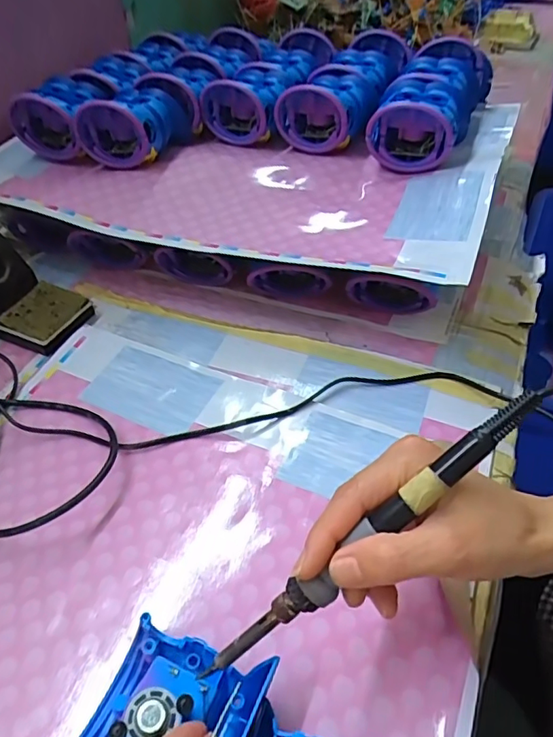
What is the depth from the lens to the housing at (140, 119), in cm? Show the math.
Edge pixels: (82, 147), (182, 105)
Actual size across the line of sight ≈ 11.6 cm
Size in the image = sqrt((182 - 82)^2 + (147 - 105)^2) = 108 px
Focal length ≈ 530 px
Depth = focal length * actual size / size in the image = 530 * 11.6 / 108 = 56.9 cm
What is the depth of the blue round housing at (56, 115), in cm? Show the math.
Edge pixels: (83, 80), (43, 157)
Actual size across the line of sight ≈ 9.7 cm
Size in the image = sqrt((83 - 43)^2 + (157 - 80)^2) = 87 px
Depth = focal length * actual size / size in the image = 530 * 9.7 / 87 = 59.1 cm
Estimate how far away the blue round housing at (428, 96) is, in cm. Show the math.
Edge pixels: (464, 39), (392, 171)
Actual size across the line of sight ≈ 16.3 cm
Size in the image = sqrt((464 - 392)^2 + (171 - 39)^2) = 150 px
Depth = focal length * actual size / size in the image = 530 * 16.3 / 150 = 57.6 cm
